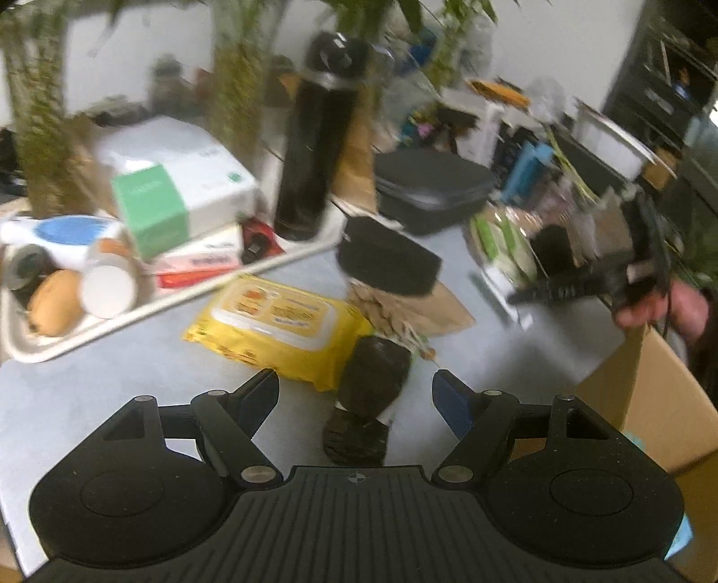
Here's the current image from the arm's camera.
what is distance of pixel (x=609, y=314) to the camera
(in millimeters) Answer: 497 millimeters
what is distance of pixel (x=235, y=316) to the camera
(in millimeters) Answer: 245 millimeters
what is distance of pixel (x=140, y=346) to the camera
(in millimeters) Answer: 245 millimeters
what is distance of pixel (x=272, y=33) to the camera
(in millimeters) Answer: 296 millimeters
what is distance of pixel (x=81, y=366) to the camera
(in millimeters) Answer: 212 millimeters
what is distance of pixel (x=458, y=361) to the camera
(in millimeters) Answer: 331 millimeters
